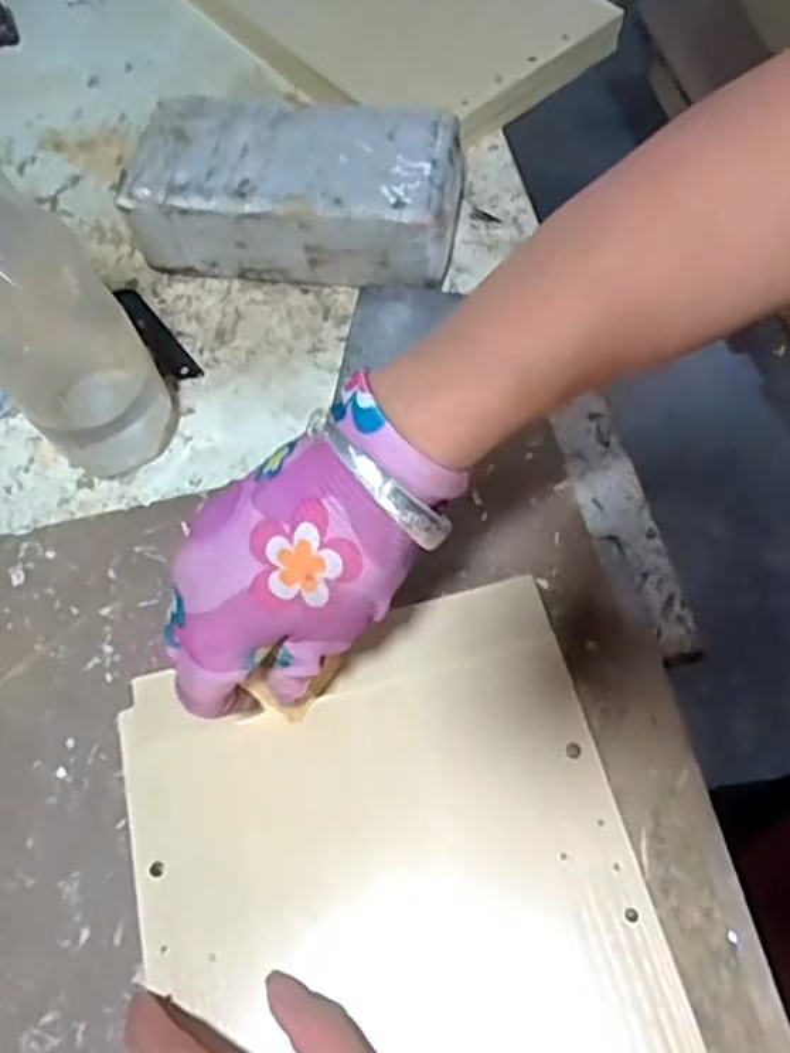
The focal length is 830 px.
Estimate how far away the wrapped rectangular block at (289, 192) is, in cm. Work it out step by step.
Endpoints: (121, 179), (462, 199)
Actual span ~ 22.2 cm
Span in the image = sqrt((462 - 121)**2 + (199 - 179)**2) = 342 px
Depth = focal length * actual span / span in the image = 830 * 22.2 / 342 = 53.9 cm
